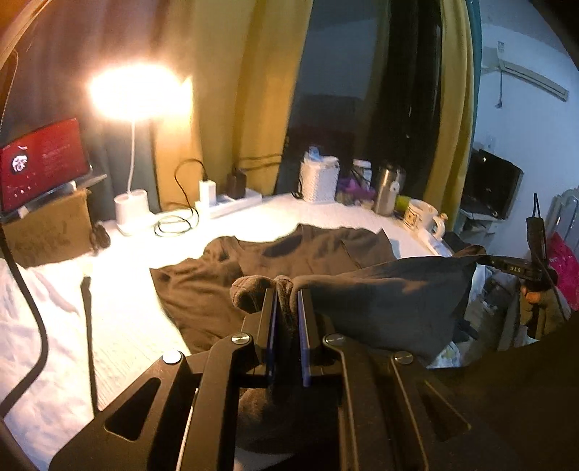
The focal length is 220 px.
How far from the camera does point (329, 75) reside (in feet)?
2.458

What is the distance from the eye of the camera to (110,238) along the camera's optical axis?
39.0 centimetres

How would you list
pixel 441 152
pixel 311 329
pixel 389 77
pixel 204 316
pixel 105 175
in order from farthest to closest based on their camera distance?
pixel 389 77 → pixel 441 152 → pixel 105 175 → pixel 204 316 → pixel 311 329

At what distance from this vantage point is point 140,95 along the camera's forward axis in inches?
11.89

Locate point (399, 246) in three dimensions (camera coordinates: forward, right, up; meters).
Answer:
(0.515, 0.280, -0.017)

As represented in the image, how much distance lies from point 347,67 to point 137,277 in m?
1.120

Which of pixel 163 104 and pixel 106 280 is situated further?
pixel 163 104

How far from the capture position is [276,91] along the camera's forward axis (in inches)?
18.73

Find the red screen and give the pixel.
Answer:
(43, 161)

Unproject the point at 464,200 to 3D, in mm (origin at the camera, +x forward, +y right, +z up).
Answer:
(1020, 1065, 241)

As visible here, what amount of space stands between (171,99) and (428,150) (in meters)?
1.113

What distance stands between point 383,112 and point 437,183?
1.712 feet

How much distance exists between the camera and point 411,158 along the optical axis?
1008mm

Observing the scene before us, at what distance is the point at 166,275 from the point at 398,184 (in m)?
0.619

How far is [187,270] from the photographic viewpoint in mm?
343

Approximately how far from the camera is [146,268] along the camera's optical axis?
0.344 m

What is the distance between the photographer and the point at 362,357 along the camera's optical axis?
6.5 centimetres

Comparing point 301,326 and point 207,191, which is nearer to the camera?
point 301,326
